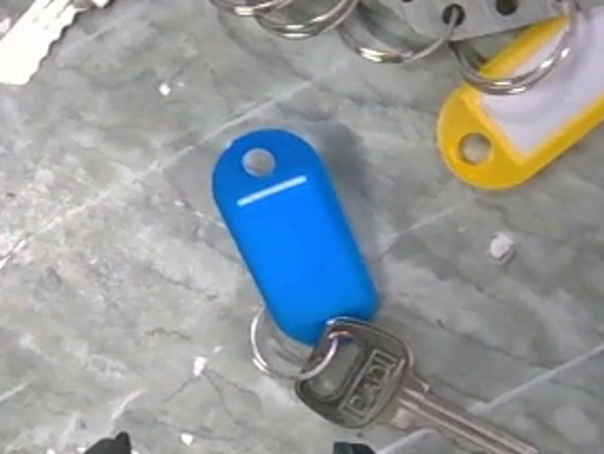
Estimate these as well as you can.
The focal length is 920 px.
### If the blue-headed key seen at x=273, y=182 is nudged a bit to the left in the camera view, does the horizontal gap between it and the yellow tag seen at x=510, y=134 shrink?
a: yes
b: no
b: no

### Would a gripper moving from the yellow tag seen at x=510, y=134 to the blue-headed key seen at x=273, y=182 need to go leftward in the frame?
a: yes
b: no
a: yes

